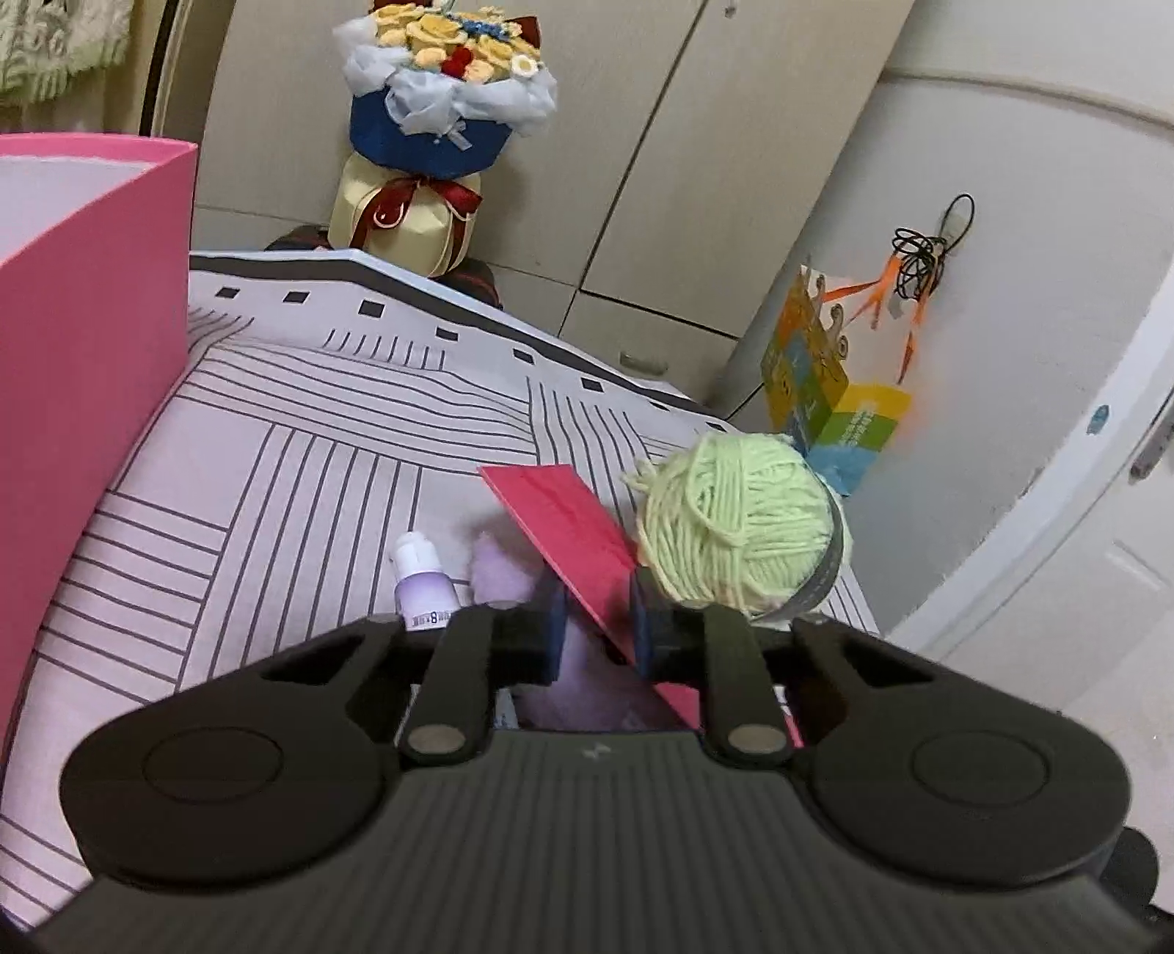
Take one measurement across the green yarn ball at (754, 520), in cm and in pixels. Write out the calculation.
Physical size: about 7.1 cm
Endpoints: (637, 542), (830, 506)
Size in pixels = sqrt((830 - 637)^2 + (542 - 506)^2) = 196 px
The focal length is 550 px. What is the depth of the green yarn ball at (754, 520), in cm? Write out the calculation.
Depth = focal length * physical size / size in pixels = 550 * 7.1 / 196 = 19.9 cm
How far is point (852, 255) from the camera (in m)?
0.804
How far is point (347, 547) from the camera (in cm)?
19.3
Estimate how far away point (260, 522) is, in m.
0.182
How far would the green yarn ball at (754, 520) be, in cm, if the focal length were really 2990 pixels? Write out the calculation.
Depth = focal length * physical size / size in pixels = 2990 * 7.1 / 196 = 108.3 cm
